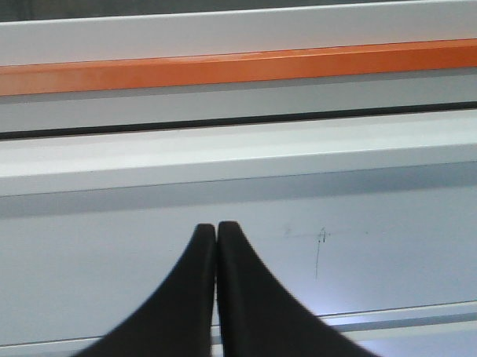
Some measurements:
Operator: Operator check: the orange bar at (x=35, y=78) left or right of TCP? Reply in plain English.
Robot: The side of the gripper that the orange bar at (x=35, y=78) is on is the left.
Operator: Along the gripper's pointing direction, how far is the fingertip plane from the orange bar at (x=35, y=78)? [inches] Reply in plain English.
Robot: The remaining forward travel before the fingers are even with the orange bar at (x=35, y=78) is 9.0 in.
